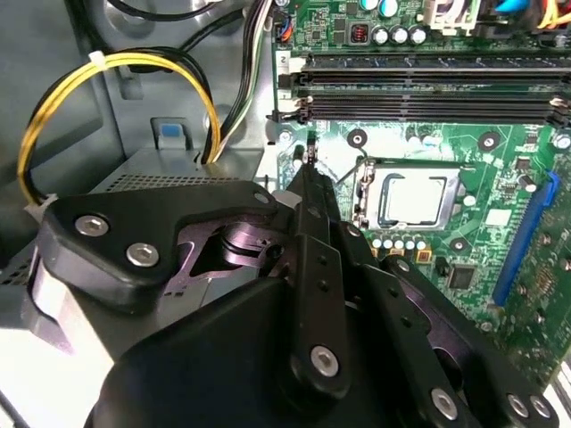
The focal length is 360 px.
the spot at <28, 43> distance from viewpoint (centimeters):
16
line length the spot at <385, 218> to the spot at <517, 209> (centimeters):
8
the spot at <385, 218> depth (centimeters):
23
camera-to-spot at <211, 380> distance (centimeters):
6
true distance the spot at <211, 380> to the spot at <180, 215> (centimeters):
4
camera-to-spot at <180, 215> distance (centimeters):
9
the spot at <517, 209> camera distance (centimeters):
22
the spot at <94, 159>-the spot at <445, 392> closer to camera:
spot at <445, 392>
